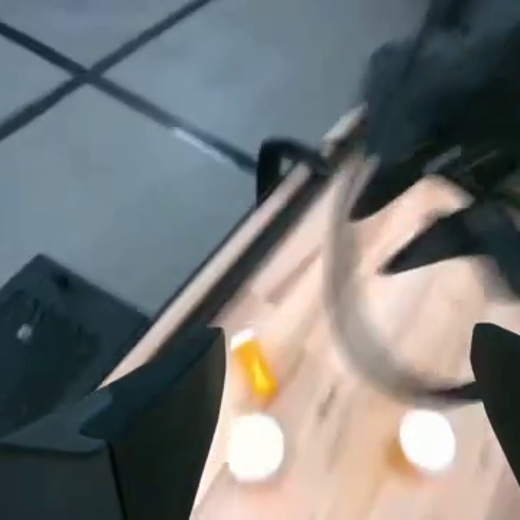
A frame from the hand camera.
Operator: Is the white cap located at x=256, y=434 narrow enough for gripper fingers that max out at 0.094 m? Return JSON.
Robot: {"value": true}
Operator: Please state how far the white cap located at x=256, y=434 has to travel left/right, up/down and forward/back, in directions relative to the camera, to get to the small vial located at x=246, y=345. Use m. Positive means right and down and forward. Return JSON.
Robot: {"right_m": -0.021, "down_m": -0.052, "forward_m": 0.104}
